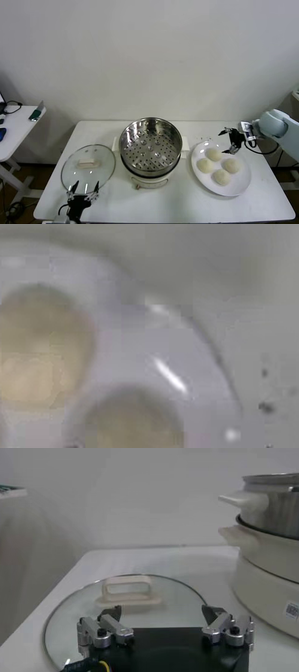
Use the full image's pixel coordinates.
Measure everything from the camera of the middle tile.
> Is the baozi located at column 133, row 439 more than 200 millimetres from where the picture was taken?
yep
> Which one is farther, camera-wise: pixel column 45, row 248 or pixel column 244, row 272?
pixel column 244, row 272
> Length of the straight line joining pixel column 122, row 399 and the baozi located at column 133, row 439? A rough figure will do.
approx. 30 millimetres
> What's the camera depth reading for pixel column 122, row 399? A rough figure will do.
approx. 348 millimetres
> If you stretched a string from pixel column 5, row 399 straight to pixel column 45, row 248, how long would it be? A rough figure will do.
approx. 106 millimetres
